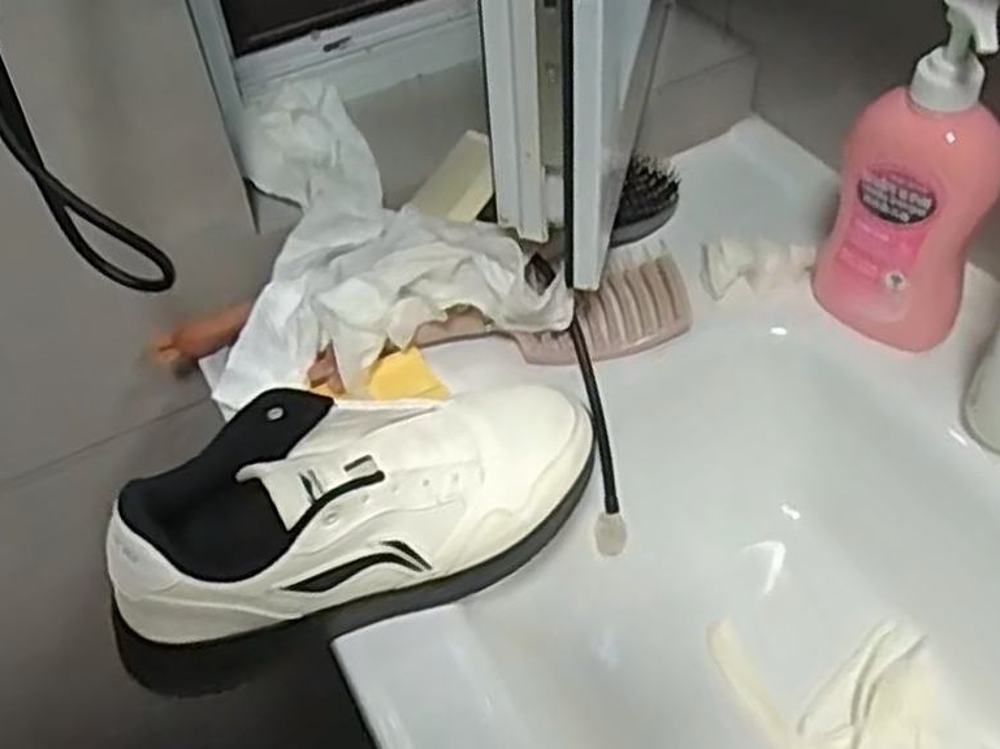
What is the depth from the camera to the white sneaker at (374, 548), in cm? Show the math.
Edges: (111, 592), (585, 409)
Real size parallel to the image plane ≈ 27.4 cm
Size in the image = √((585 − 111)² + (592 − 409)²) = 508 px
Focal length ≈ 970 px
Distance from the camera = focal length × real size / size in the image = 970 × 27.4 / 508 = 52.3 cm
